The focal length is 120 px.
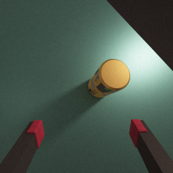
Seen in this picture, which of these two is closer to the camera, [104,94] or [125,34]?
[104,94]

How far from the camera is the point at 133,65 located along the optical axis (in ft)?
1.256

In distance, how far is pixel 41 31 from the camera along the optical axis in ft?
1.165

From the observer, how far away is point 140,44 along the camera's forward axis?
15.94 inches

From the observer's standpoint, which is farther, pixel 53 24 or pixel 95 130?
pixel 53 24

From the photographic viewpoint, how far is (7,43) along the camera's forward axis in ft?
1.089

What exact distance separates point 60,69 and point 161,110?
13.07 inches

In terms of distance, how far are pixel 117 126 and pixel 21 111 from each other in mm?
260

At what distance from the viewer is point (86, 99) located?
0.335m

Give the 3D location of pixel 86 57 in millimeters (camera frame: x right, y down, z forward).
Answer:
(1, -89, 362)

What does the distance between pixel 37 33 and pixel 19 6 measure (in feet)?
0.337

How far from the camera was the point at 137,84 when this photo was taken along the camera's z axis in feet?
1.217

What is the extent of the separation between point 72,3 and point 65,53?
183 mm

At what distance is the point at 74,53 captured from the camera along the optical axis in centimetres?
35.8

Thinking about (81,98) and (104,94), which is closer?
(104,94)

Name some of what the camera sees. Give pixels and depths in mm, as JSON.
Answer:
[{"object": "can", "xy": [109, 78], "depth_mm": 227}]

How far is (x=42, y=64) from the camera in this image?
0.335 metres

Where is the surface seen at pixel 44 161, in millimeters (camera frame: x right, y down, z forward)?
(-101, 182, 287)
